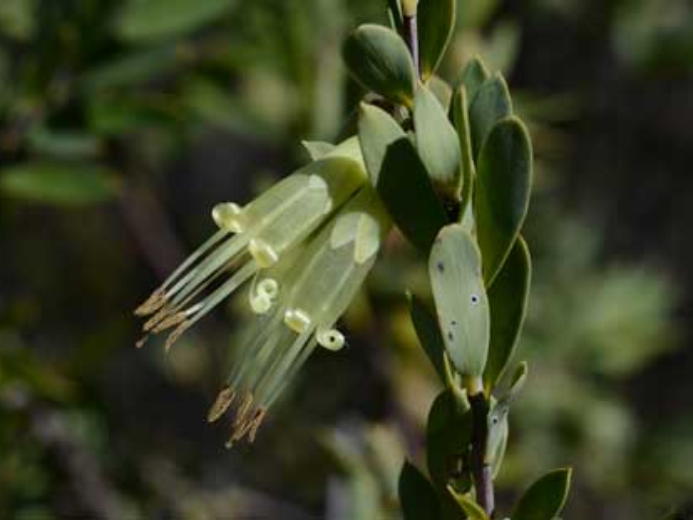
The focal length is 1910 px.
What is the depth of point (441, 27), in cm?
22.5
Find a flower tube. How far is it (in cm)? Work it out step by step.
Position in the image: (305, 310)
Opposite edges: (228, 443), (375, 193)
Span in pixels = sqrt((375 - 228)^2 + (443 - 193)^2) = 290 px
True span ≈ 3.6 cm
Depth = focal length * true span / span in pixels = 1910 * 3.6 / 290 = 23.7 cm
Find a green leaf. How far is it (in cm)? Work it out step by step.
Position in the image: (503, 193)
Opposite edges: (489, 285), (511, 117)
Span in pixels = sqrt((511 - 489)^2 + (285 - 117)^2) = 169 px
True span ≈ 1.9 cm
Depth = focal length * true span / span in pixels = 1910 * 1.9 / 169 = 21.5 cm
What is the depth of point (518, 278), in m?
0.225
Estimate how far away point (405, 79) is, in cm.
22.1
